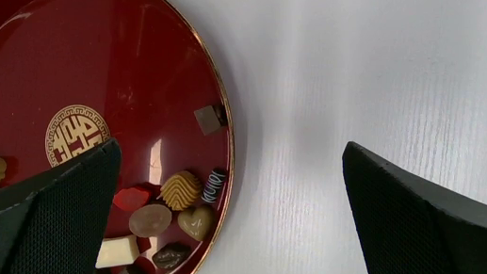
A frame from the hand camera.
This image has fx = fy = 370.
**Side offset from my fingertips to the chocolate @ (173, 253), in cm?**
4.7 centimeters left.

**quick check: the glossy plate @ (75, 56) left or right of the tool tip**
Left.

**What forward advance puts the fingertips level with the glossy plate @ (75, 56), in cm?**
Roughly 16.1 centimeters.

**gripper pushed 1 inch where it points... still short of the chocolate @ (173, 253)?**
No.

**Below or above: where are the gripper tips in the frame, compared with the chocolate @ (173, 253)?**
Above.

